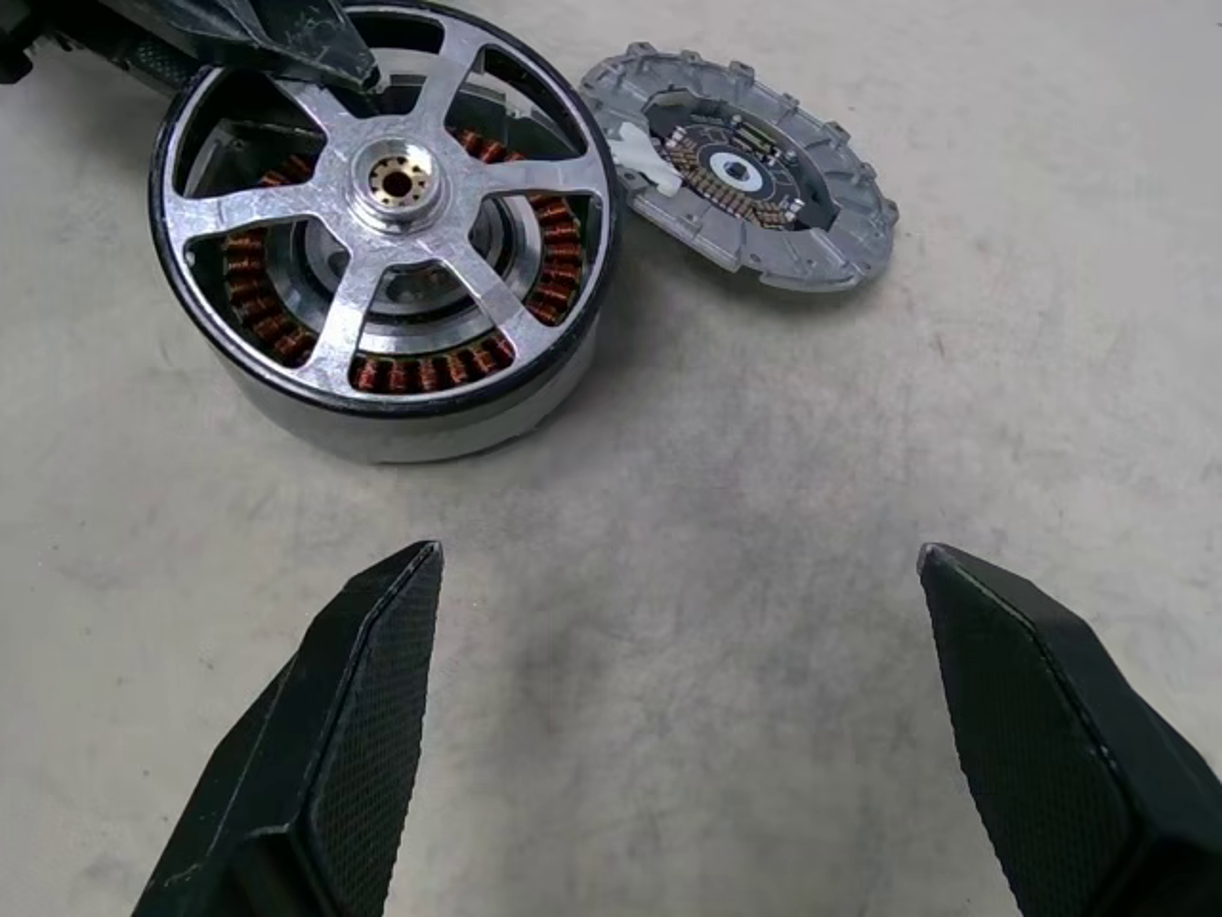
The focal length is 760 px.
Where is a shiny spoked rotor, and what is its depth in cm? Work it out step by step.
Position in the image: (392, 253)
Edge pixels: (198, 325), (604, 146)
Apparent span = √((604 − 198)² + (325 − 146)²) = 444 px
Real span ≈ 8.7 cm
Distance from the camera = focal length × real span ÷ apparent span = 760 × 8.7 ÷ 444 = 14.9 cm
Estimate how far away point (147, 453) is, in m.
0.152
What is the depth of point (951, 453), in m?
0.183
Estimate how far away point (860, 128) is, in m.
0.234
